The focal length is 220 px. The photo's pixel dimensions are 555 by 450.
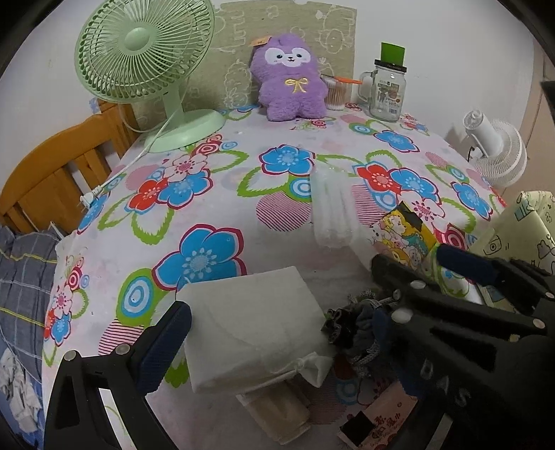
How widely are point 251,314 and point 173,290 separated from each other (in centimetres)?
8.4

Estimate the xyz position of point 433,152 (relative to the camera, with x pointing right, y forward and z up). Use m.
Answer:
(0.290, 0.317, 0.143)

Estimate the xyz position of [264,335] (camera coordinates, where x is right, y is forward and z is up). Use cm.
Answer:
(-0.7, 10.5, -5.9)

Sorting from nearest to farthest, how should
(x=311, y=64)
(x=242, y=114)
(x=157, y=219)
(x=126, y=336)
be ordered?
(x=126, y=336)
(x=157, y=219)
(x=311, y=64)
(x=242, y=114)

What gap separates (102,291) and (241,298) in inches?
6.16

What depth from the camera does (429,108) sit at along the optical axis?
20.23 inches

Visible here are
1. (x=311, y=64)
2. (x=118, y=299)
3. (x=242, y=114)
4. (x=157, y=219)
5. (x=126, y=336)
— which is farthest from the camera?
(x=242, y=114)

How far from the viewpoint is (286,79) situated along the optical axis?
0.340 meters

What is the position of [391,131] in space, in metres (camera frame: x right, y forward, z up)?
(0.226, 0.366, 0.191)

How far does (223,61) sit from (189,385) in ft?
1.842

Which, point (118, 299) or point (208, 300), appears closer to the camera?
point (208, 300)

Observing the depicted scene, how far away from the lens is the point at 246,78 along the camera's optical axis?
42.7 cm

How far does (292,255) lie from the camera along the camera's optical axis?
0.180 metres

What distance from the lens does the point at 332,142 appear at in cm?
31.8

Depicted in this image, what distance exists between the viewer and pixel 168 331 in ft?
0.264

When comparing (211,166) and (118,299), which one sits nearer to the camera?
(118,299)

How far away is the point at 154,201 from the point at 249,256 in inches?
6.01

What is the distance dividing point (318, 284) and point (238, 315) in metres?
0.072

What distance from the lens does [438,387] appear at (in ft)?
0.124

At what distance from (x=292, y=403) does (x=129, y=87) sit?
15.53 inches

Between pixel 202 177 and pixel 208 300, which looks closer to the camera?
pixel 208 300

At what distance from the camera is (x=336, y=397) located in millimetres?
103

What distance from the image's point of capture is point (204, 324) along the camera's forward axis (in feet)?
0.348
